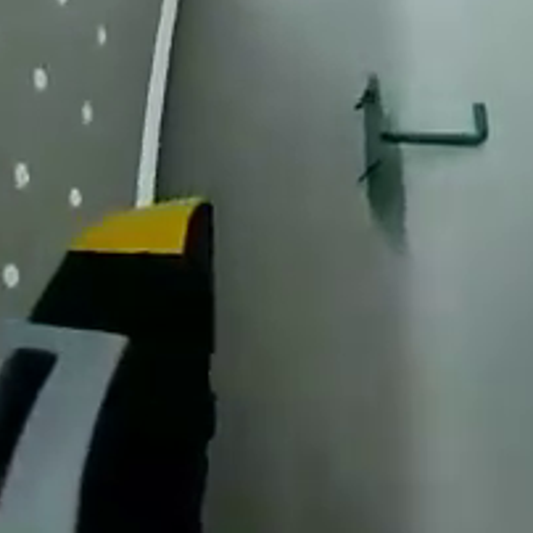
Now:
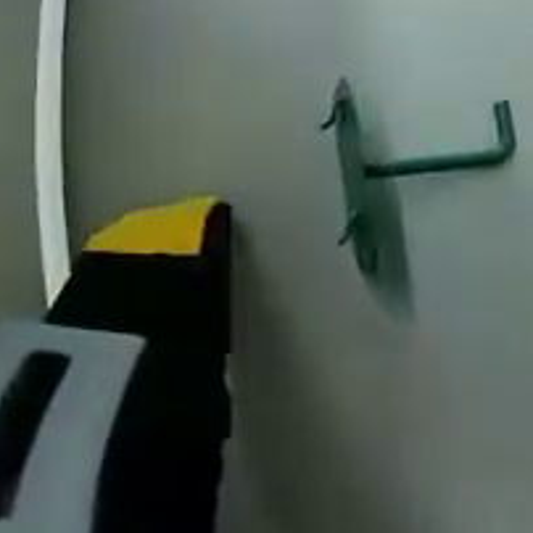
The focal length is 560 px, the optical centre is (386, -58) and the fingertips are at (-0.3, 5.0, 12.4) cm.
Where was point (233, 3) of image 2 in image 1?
[299, 36]
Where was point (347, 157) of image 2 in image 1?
[370, 128]
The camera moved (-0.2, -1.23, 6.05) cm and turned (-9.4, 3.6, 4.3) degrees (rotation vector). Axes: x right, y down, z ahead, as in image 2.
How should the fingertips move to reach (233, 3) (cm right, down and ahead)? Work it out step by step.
Match in image 1: (299, 36)
Lens distortion: small
Corrected for the turn = (299, 36) rotated by (9.4, -3.6, -4.3) degrees = (268, -49)
Shift in y = -49 − 3 = -52 px
Pixels from centre = -49 − (-58) = 9 px
Depth = (focal length × move down − pixels from centre × move ahead) / shift = (560 × (-1.23) − 9 × 6.05) / (-52) = (-688.8 − 54.45) / (-52) = -743.25 / (-52) = 14.3 cm
Right of the camera = (x − centre x) × depth / focal length = (233 − 386) × 14.3 / 560 = -3.9 cm
Down from the camera = (y − centre y) × depth / focal length = (3 − (-58)) × 14.3 / 560 = 1.6 cm
From the fingertips = (right, down, depth) − fingertips = (-3.9, 1.6, 14.3) − (-0.3, 5.0, 12.4) = (-3.6, -3.4, 1.9) cm
Between the fingers? no
